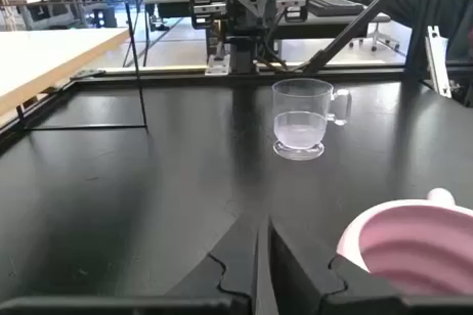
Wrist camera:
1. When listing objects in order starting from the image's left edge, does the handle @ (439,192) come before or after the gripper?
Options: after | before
after
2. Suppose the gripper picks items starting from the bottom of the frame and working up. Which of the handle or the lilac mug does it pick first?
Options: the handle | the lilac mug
the lilac mug
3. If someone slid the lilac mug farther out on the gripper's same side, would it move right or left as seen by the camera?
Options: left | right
right
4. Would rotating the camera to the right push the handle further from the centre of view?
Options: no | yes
no
